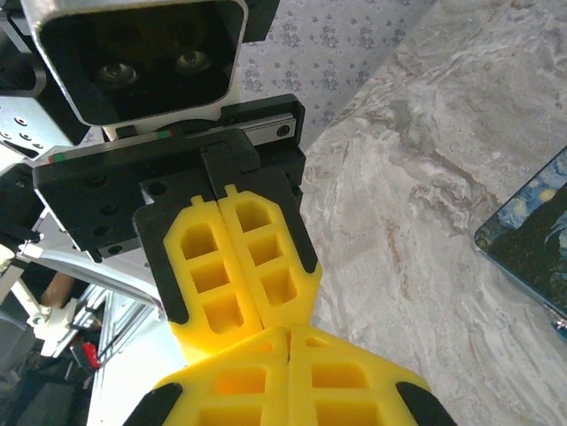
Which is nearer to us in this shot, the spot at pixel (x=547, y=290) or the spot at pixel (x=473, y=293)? I'd say the spot at pixel (x=547, y=290).
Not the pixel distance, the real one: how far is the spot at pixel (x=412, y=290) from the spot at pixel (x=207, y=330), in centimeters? Around 35.6 centimetres, point to point.
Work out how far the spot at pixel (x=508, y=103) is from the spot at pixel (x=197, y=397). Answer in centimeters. ~51.7 centimetres
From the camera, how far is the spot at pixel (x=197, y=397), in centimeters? Close to 6.0 centimetres.
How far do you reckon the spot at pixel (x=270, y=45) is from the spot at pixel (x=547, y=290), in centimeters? About 60.4 centimetres, straight-line.
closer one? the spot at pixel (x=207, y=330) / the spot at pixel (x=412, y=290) It's the spot at pixel (x=207, y=330).
